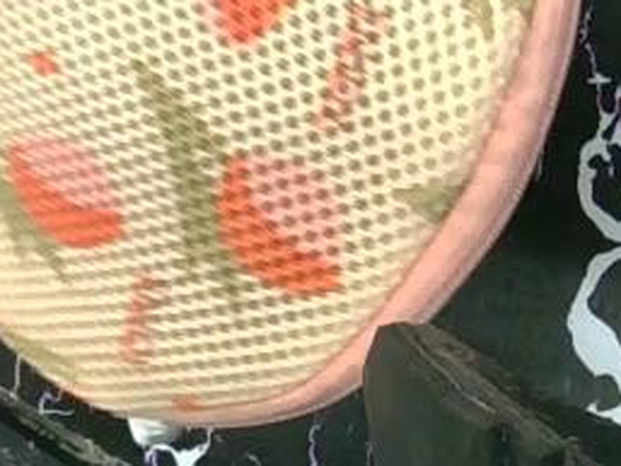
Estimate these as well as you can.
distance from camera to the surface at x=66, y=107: 19.8 cm
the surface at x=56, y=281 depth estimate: 20.7 cm
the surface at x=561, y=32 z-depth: 18.4 cm
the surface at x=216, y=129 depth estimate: 19.0 cm
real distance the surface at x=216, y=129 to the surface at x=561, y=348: 15.1 cm
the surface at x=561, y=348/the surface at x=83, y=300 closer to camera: The surface at x=83, y=300
